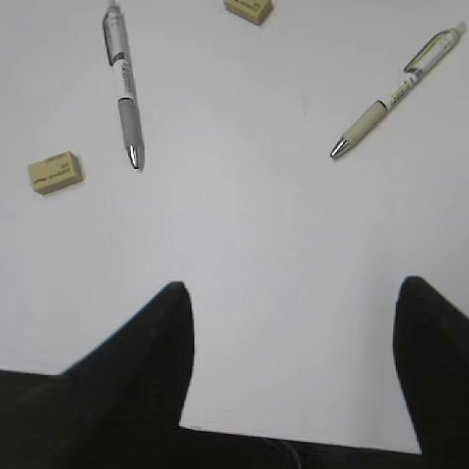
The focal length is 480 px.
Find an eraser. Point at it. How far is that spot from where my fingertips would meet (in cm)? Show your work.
Where the fingertips would meet: at (294, 317), depth: about 12.1 cm
Eraser: at (56, 171), depth: about 34.9 cm
Forward = object depth - fingertip depth = 34.9 - 12.1 = 22.8 cm
Right of the fingertips: about -17.4 cm
Down from the fingertips: about -5.8 cm
Distance = sqrt(forward^2 + right^2 + down^2) = sqrt(22.8^2 + (-17.4)^2 + (-5.8)^2) = 29.3 cm
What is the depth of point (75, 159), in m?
0.359
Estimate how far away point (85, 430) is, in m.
0.063
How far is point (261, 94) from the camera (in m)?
0.367
